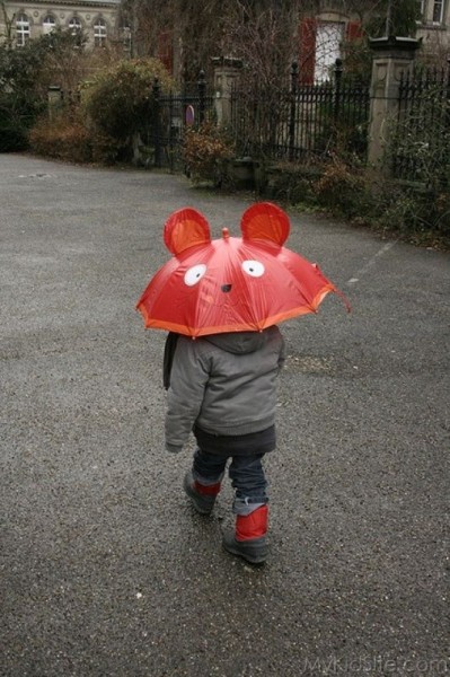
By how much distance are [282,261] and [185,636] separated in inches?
53.1

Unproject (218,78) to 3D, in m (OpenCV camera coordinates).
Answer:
(-0.14, -5.49, 14.84)

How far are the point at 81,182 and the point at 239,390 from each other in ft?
48.6

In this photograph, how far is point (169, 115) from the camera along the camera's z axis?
1870 centimetres

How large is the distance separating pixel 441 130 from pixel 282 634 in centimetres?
813

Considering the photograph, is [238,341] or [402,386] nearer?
[238,341]

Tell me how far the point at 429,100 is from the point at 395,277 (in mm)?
3320

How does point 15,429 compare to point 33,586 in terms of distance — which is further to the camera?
point 15,429

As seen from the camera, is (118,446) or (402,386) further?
(402,386)

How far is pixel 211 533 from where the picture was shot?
9.73 feet

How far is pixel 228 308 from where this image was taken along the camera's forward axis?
2.42m

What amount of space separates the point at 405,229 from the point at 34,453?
740 centimetres

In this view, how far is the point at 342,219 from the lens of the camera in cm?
1091

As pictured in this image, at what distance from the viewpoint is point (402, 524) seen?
3043 millimetres

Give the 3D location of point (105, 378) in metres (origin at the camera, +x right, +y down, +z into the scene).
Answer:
(-0.79, 0.26, 4.65)

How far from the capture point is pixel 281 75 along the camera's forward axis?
1308 centimetres

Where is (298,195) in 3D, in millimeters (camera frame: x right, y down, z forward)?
(1281, -2492, 12289)

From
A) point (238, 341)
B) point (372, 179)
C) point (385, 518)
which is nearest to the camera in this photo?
point (238, 341)

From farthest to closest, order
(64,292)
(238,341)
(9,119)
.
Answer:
(9,119) → (64,292) → (238,341)

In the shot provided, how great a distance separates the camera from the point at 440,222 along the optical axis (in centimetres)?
935

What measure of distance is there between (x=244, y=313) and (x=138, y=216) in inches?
369

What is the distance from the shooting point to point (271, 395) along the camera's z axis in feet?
8.79

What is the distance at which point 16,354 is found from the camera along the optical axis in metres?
5.07
